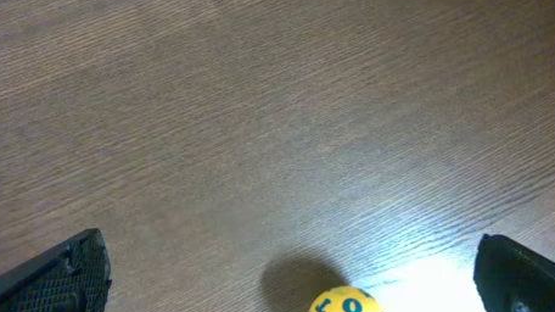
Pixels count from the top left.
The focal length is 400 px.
Input: In the direction the fingers point, how far is the yellow ball at x=345, y=308 ahead of the jaws (centimeters)?
Output: 13.7
Input: Distance and direction, both horizontal and vertical, from the gripper's aim to the yellow ball at x=345, y=308 (centimeters)? Count right and down as positive.
Output: [3.6, 19.2]
